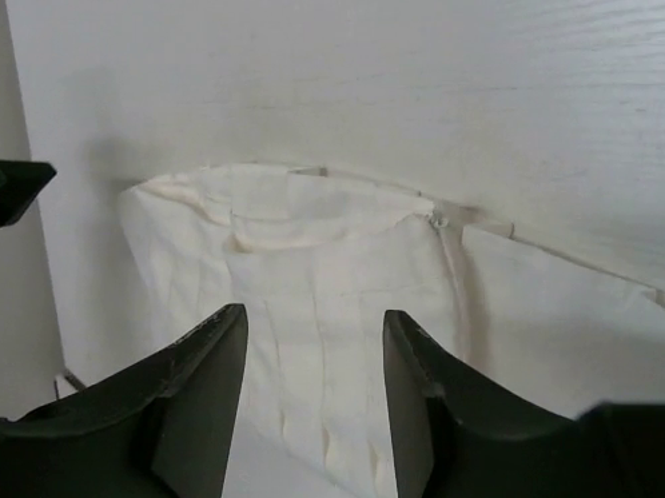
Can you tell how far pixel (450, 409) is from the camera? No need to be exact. about 8cm
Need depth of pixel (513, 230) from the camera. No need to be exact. about 23cm
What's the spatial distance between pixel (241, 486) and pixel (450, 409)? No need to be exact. about 47cm
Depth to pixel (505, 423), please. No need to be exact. about 7cm
